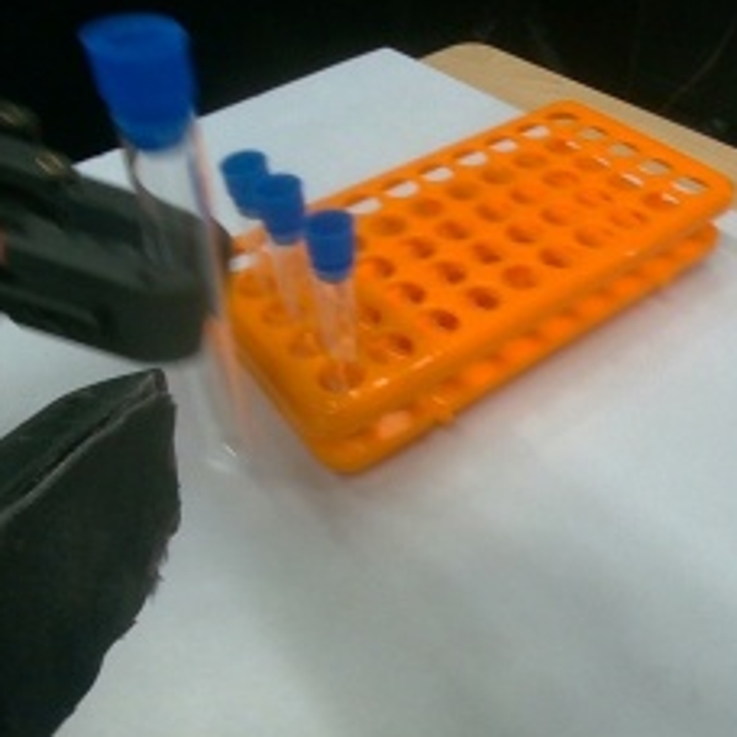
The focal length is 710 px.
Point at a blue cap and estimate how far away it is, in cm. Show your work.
Pixel: (134, 43)
Edge pixels: (102, 94), (188, 63)
Size in the image = sqrt((188 - 102)^2 + (94 - 63)^2) = 91 px
True size ≈ 1.5 cm
Depth = focal length * true size / size in the image = 710 * 1.5 / 91 = 11.7 cm
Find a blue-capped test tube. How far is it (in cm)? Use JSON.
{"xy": [328, 231], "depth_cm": 21.3}
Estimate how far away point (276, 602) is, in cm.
25.2
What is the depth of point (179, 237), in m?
0.141
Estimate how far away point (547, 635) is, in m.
0.241
